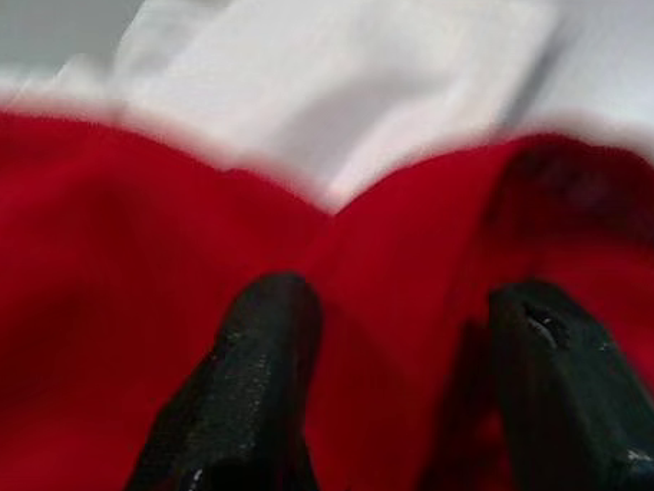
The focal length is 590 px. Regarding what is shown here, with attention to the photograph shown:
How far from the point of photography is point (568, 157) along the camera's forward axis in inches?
4.30

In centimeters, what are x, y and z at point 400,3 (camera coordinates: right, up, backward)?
(2.9, 9.4, -22.8)

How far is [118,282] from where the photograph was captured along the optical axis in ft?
0.369

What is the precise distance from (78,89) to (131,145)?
0.484 feet

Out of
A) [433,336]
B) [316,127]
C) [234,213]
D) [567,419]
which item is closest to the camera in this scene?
[567,419]

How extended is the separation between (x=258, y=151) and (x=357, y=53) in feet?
0.176

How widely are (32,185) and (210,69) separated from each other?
0.132 m

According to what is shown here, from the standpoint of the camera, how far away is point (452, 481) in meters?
0.093

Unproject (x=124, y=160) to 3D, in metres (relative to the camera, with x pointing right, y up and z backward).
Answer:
(-0.044, 0.018, -0.128)

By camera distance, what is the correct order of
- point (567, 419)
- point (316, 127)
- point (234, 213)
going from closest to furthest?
point (567, 419) → point (234, 213) → point (316, 127)

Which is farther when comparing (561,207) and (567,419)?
(561,207)

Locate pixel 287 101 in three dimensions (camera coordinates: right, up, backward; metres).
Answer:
(-0.014, 0.050, -0.205)

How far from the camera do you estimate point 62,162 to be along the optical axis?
0.126 metres

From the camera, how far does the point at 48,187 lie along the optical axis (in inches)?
4.64

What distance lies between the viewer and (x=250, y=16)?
255 millimetres

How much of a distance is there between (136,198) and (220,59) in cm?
13.2

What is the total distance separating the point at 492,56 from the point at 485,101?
0.073ft

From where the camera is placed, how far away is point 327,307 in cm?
10.2

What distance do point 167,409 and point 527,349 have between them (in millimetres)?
45

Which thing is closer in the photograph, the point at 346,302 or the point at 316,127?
the point at 346,302

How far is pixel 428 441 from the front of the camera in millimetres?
92

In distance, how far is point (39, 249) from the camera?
0.355 ft

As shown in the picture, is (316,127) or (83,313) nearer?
(83,313)
